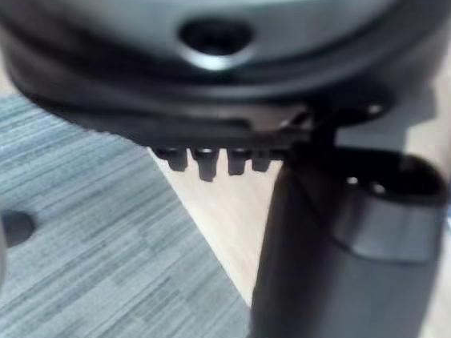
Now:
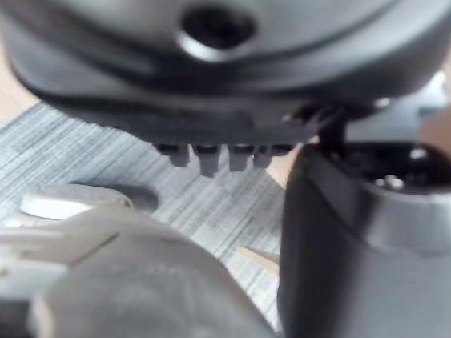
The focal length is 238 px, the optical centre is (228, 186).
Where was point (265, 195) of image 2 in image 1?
[185, 256]
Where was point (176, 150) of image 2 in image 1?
on the gripper
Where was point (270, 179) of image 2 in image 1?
[195, 239]
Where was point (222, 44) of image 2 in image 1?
moved
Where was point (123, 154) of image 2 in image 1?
[28, 180]
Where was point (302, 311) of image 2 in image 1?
on the gripper
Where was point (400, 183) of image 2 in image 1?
on the gripper
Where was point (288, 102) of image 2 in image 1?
on the gripper
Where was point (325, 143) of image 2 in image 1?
on the gripper
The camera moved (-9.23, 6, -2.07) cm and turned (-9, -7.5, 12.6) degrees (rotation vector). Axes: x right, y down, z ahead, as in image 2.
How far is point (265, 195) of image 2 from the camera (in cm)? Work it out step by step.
In image 1: (185, 256)
Lens distortion: small
Without the rotation = (185, 256) rotated by (9, 7.5, -12.6) degrees = (229, 220)
Disparity in x = 229 - 265 = -36 px
Pixels from centre = 229 - 228 = 1 px
Depth = (focal length × move right - pixels from centre × move ahead) / disparity = (238 × (-9.23) - 1 × (-2.07)) / (-36) = (-2196.74 - (-2.07)) / (-36) = -2194.67 / (-36) = 61.0 cm
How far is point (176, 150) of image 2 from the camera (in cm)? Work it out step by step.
In image 1: it moves with the camera, so can't triangulate
Depth by eye ≈ 9.2 cm
